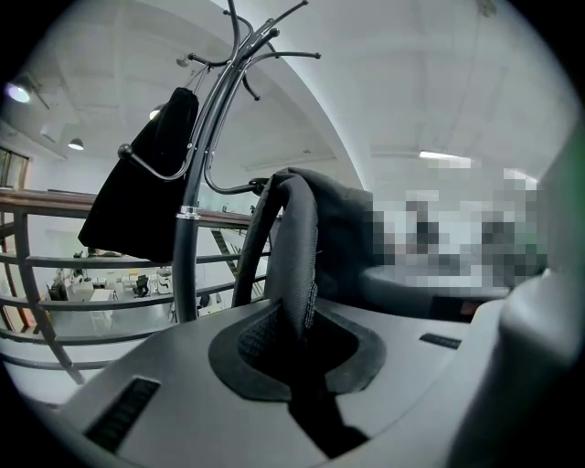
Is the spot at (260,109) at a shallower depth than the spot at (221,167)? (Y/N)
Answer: Y.
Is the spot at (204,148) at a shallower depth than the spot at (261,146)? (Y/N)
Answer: Y.
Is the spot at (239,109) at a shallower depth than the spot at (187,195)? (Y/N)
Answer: N.
